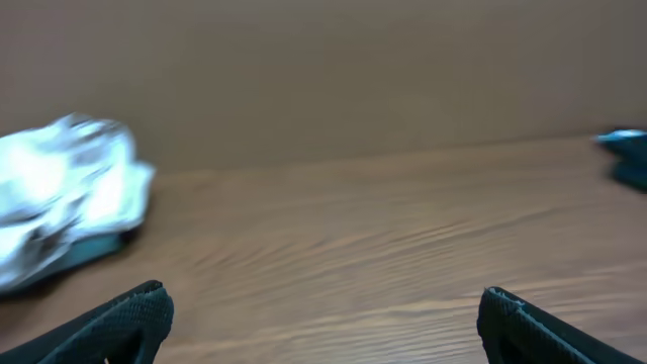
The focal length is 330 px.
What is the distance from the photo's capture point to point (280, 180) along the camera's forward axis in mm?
561

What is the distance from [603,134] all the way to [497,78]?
0.306 metres

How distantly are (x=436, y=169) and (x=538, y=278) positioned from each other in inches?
10.96

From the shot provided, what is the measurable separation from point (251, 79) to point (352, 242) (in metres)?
0.313

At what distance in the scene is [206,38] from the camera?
48.9 centimetres

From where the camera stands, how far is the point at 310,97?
0.573m

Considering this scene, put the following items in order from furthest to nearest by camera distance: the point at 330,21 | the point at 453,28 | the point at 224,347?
the point at 453,28 → the point at 330,21 → the point at 224,347

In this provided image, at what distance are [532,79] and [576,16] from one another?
0.123 m

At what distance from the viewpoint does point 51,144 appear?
41.6 cm

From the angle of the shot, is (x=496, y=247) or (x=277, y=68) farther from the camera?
(x=277, y=68)

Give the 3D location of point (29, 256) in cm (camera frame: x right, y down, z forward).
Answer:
(-25.9, 6.5, 28.5)

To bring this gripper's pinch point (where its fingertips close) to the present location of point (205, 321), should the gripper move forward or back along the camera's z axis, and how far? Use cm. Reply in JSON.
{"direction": "forward", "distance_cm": 21.1}

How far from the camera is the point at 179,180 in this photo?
56.4cm

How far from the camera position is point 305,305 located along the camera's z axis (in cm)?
32.1

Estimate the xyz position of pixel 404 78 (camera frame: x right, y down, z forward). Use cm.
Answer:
(14.5, -18.8, 59.2)

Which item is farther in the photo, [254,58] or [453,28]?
[453,28]

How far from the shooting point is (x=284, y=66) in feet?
1.755

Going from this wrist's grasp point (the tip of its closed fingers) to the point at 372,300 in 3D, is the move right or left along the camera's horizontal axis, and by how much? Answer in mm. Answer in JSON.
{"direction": "right", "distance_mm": 49}

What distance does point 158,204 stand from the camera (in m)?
0.495

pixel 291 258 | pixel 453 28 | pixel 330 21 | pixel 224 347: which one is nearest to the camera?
pixel 224 347

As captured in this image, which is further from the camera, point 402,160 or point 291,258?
point 402,160

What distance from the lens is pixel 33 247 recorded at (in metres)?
0.292

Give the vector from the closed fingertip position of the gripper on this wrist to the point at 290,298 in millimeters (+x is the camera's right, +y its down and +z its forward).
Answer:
(-33, 83, 234)

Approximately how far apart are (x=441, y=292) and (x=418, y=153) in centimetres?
38.0

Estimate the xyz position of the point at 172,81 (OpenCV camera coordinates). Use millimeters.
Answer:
(-238, -159, 511)

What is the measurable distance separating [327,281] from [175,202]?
0.928ft

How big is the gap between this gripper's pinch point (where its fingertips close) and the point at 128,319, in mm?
49
